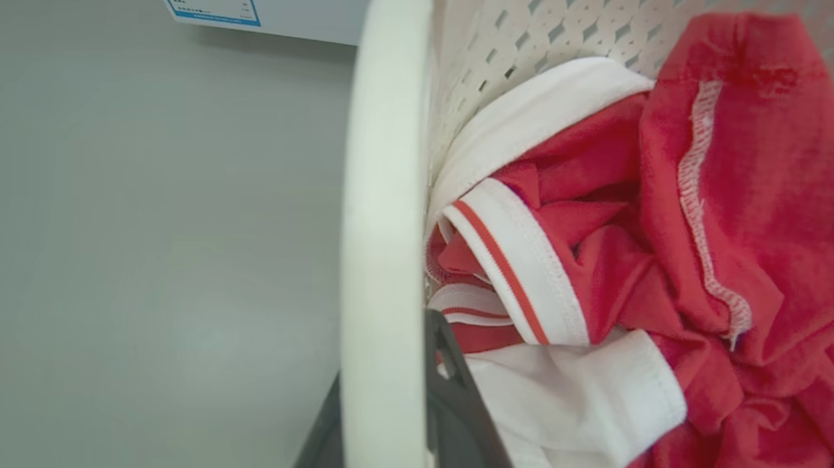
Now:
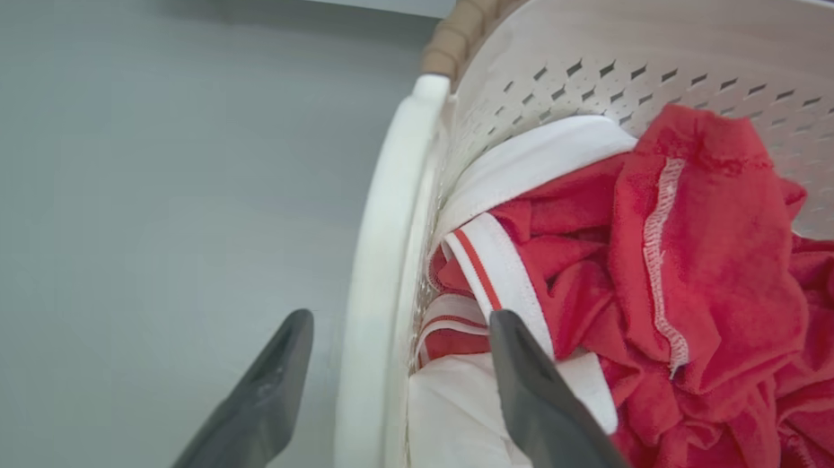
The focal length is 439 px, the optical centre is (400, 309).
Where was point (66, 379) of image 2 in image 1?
[104, 297]
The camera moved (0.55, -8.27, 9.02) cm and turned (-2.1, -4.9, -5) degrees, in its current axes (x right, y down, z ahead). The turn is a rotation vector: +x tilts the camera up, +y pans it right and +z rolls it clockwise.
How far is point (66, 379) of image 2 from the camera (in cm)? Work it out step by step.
Match in image 1: (104, 297)
Lens distortion: too large to triangulate
Depth by eye ≈ 25.8 cm
